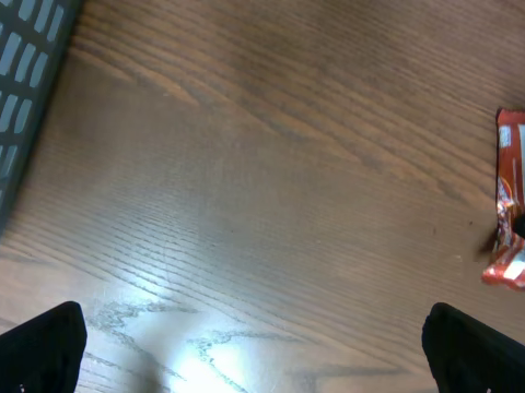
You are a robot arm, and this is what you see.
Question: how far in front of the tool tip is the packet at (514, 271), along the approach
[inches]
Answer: I'd say 8.1 inches.

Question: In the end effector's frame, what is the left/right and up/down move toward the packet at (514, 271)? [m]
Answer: The gripper should go 0.256 meters to the right and 0.144 meters down.

